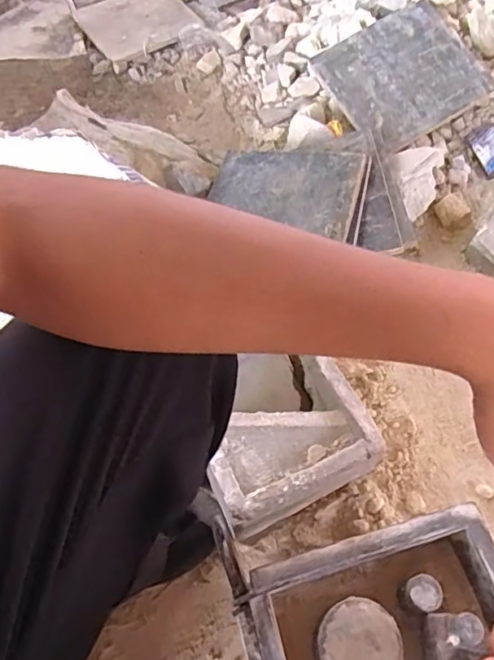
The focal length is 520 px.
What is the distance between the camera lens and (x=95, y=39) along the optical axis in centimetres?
121.0

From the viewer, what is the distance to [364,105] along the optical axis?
921mm

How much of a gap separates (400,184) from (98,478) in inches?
27.89

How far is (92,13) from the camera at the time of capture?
1.233m

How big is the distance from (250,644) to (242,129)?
34.20 inches

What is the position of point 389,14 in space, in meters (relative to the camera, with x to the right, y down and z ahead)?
(0.279, -0.618, 0.980)

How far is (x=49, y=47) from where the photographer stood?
1173mm

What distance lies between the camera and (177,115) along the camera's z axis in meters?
1.071

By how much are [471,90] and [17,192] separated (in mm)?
909

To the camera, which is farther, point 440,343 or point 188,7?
point 188,7

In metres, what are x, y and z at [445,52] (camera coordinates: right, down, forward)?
(0.370, -0.516, 0.928)

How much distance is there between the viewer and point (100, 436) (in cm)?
29.2

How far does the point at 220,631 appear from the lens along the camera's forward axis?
584 mm

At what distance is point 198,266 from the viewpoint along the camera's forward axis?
0.227 metres

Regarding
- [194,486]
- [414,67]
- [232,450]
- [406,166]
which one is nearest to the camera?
[194,486]

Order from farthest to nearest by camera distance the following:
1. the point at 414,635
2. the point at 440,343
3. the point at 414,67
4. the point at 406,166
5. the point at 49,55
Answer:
the point at 49,55, the point at 414,67, the point at 406,166, the point at 414,635, the point at 440,343

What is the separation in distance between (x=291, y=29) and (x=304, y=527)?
103.9cm

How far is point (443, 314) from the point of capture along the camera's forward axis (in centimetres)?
22.2

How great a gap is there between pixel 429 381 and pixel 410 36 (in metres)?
0.663

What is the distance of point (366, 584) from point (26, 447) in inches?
15.80

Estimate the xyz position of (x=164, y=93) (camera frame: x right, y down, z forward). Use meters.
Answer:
(-0.178, -0.515, 1.122)

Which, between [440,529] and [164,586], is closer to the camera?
[440,529]

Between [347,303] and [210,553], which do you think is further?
[210,553]
